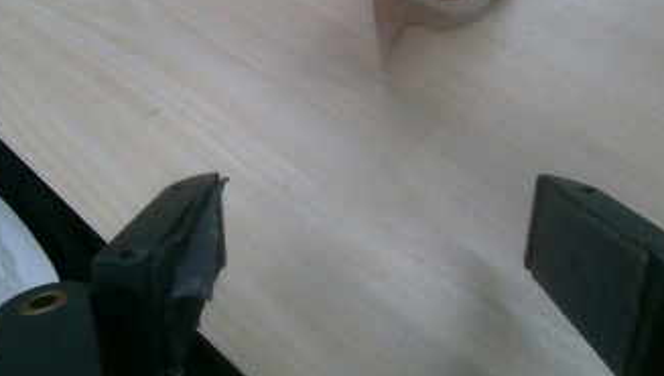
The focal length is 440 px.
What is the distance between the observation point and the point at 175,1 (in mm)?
171

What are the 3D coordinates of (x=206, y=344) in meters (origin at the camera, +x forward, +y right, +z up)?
(0.121, -0.034, -0.042)

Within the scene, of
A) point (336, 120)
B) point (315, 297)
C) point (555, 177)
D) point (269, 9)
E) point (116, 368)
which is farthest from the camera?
point (269, 9)

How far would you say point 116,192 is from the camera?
0.449ft

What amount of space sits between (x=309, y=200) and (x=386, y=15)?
0.064 m

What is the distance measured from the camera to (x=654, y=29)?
153mm

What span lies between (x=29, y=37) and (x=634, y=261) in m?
0.203

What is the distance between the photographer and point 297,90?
0.150 metres

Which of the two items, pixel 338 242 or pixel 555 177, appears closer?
pixel 555 177

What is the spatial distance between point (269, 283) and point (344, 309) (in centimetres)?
2.2

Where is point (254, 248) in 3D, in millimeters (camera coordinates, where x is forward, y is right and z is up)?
(127, -22, -17)

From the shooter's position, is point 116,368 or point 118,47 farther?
point 118,47

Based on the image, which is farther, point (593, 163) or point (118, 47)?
point (118, 47)

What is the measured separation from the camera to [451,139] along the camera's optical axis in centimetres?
13.9

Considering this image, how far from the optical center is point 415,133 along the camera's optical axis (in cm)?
14.1

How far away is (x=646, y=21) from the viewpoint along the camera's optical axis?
15.5 centimetres

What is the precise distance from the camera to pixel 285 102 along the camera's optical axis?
148 millimetres

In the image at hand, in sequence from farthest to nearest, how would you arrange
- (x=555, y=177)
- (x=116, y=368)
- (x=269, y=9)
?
(x=269, y=9), (x=555, y=177), (x=116, y=368)

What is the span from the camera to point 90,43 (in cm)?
16.4

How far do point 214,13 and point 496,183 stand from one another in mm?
120

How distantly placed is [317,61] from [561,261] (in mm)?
103

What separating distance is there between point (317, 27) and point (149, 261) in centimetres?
12.3

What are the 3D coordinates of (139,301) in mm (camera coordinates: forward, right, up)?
(61, -26, -16)
